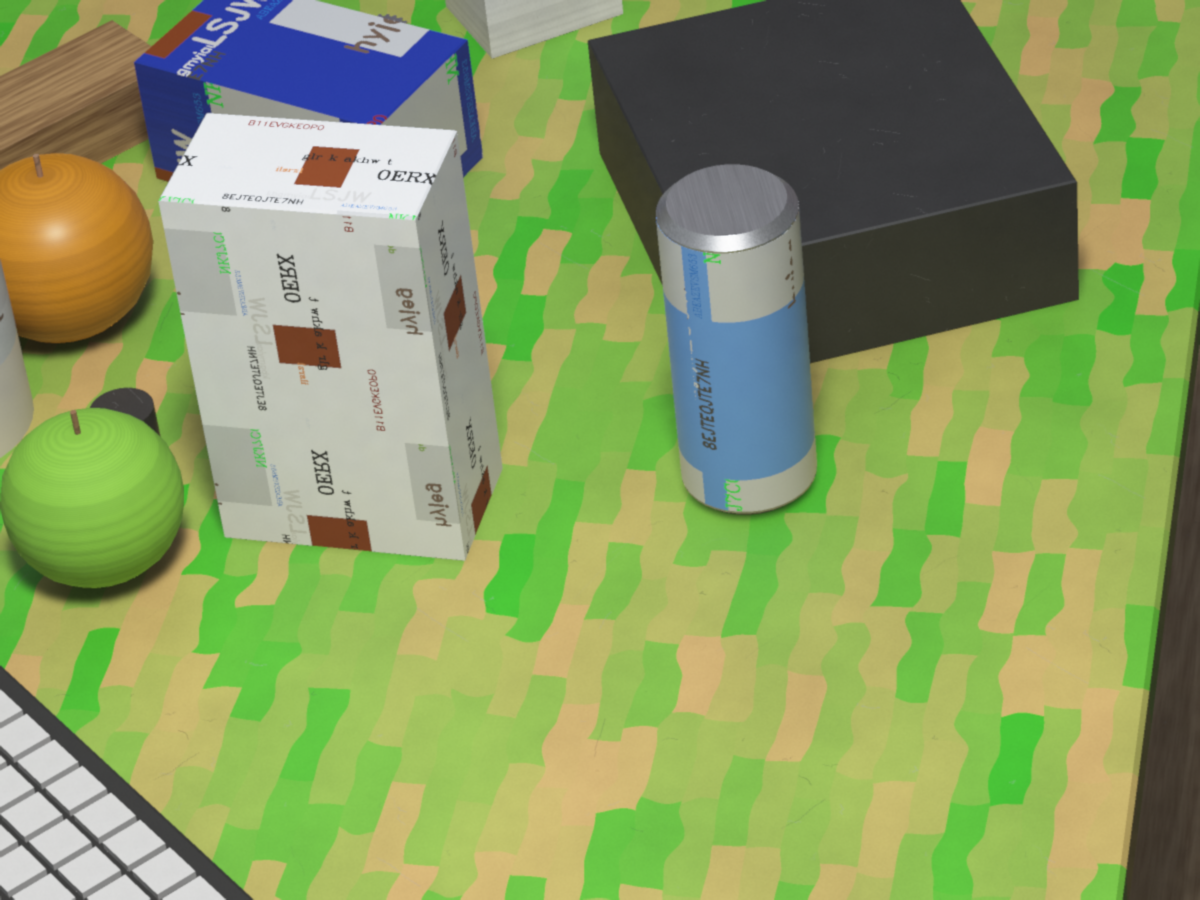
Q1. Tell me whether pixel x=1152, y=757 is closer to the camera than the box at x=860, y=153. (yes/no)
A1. No

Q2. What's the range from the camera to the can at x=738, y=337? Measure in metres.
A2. Roughly 1.45 metres

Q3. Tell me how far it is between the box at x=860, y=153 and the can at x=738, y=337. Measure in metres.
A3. Roughly 0.16 metres

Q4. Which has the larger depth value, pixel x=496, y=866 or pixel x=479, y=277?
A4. Pixel x=479, y=277

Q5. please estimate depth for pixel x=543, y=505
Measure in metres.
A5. Roughly 1.53 metres

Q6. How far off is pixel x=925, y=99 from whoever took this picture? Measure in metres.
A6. Roughly 1.61 metres

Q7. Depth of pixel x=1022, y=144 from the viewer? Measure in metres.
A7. Roughly 1.58 metres

